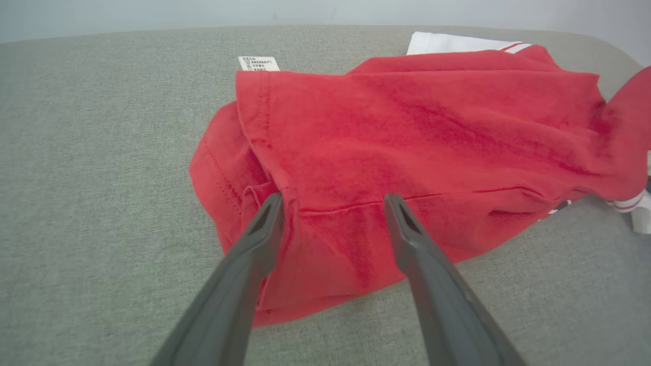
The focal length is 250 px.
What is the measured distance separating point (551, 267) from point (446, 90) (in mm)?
141

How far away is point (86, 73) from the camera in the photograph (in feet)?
0.665

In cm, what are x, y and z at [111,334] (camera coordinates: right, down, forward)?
(-10.8, 7.1, 11.7)

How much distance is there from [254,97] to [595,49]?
1.936ft

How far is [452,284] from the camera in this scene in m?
0.067

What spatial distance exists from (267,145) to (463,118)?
0.128 m

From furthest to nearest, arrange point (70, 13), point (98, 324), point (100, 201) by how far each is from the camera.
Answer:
1. point (70, 13)
2. point (100, 201)
3. point (98, 324)

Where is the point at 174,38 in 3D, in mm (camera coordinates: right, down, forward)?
(-154, -156, 242)

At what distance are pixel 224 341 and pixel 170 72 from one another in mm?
235

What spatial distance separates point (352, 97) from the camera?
156mm

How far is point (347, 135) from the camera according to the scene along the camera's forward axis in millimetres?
150

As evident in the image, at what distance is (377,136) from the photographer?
0.512 ft

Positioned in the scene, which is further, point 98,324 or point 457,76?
point 457,76

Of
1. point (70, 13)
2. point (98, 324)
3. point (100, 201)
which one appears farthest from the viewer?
point (70, 13)

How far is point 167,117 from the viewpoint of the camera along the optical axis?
18.2 centimetres

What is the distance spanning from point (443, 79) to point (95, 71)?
28.3 centimetres

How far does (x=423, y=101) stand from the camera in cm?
16.2

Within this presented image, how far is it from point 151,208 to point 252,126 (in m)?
0.081

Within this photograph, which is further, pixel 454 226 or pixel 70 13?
pixel 70 13

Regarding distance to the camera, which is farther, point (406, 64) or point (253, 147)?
point (406, 64)

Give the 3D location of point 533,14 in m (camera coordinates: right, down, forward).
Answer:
(0.470, -0.405, 0.532)

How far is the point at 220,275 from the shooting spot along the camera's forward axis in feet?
0.220

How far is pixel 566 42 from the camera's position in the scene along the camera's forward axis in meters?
0.371
